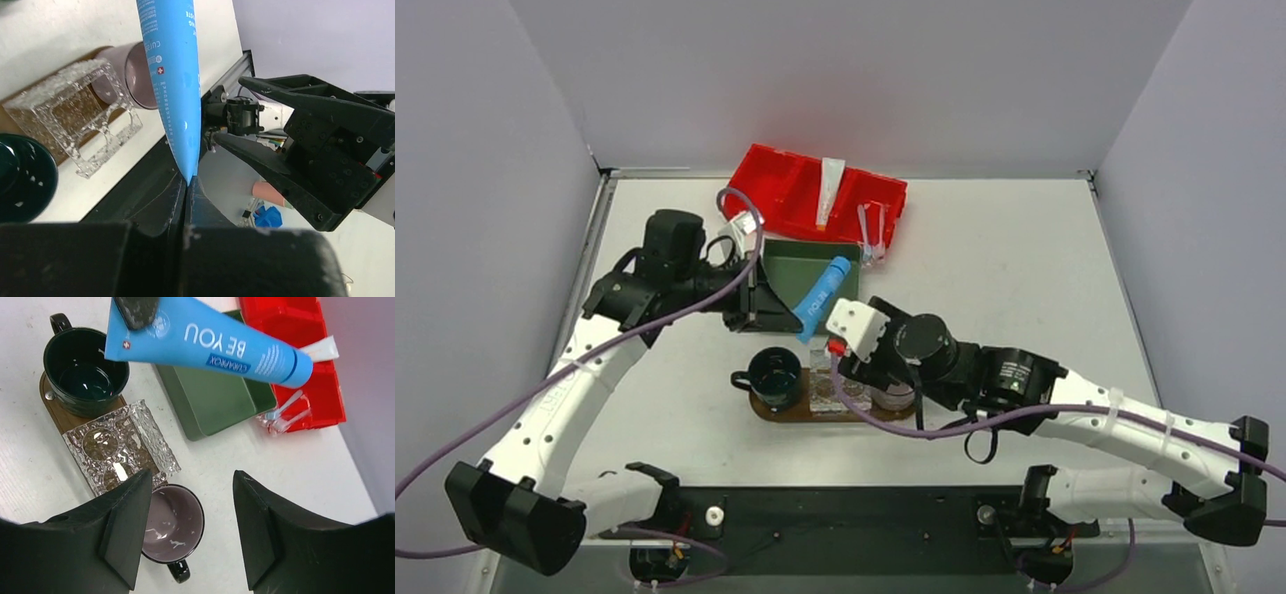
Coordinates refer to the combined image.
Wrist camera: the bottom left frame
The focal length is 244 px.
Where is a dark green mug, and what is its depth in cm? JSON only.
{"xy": [86, 371], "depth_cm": 34.5}
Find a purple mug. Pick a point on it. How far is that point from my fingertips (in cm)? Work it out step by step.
Where the fingertips would meet: at (191, 475), depth: about 14.9 cm
Purple mug: at (169, 523), depth: about 36.2 cm
Forward = object depth - fingertip depth = 36.2 - 14.9 = 21.3 cm
Right of the fingertips: about -3.6 cm
Down from the fingertips: about 9.8 cm
Straight-line distance = sqrt(forward^2 + right^2 + down^2) = sqrt(21.3^2 + (-3.6)^2 + 9.8^2) = 23.7 cm
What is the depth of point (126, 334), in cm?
12.8
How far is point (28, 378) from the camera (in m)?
0.340
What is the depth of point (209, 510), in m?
0.433
